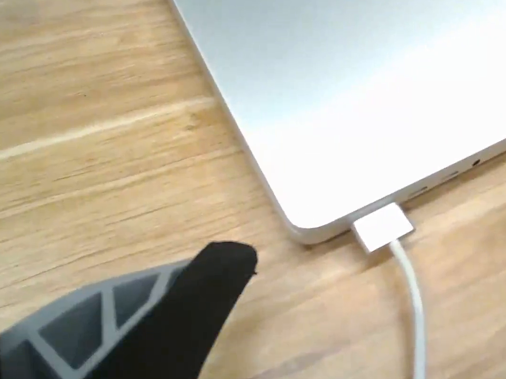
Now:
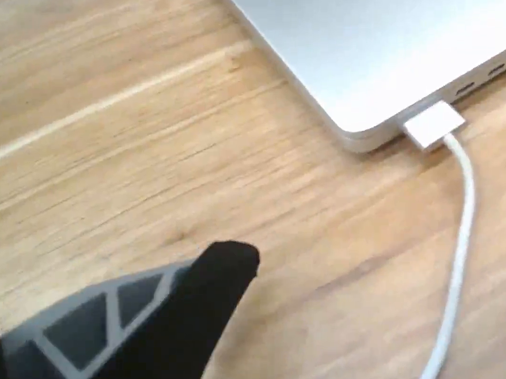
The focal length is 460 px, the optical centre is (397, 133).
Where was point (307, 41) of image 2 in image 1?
[270, 117]
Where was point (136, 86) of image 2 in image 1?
[89, 126]
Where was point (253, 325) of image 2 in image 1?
out of view
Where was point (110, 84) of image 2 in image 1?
[62, 118]
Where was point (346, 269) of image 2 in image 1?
[275, 364]
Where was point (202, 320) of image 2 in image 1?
on the gripper
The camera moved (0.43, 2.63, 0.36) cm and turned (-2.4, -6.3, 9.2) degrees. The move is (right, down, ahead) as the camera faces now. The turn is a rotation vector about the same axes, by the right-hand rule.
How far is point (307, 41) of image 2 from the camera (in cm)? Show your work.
Same point in image 1: (270, 117)
Lens distortion: small
With the camera's turn undone = (270, 117) rotated by (2.4, 6.3, -9.2) degrees = (320, 114)
Shift in y = 114 - 41 = 73 px
Pixels from centre = 114 - 133 = -19 px
Depth = (focal length * move down - pixels from centre * move ahead) / shift = (460 * 2.63 - (-19) * 0.36) / 73 = (1209.8 - (-6.84)) / 73 = 1216.64 / 73 = 16.7 cm
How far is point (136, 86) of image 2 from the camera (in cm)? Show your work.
Same point in image 1: (89, 126)
Lens distortion: too large to triangulate
Estimated depth ≈ 17.6 cm
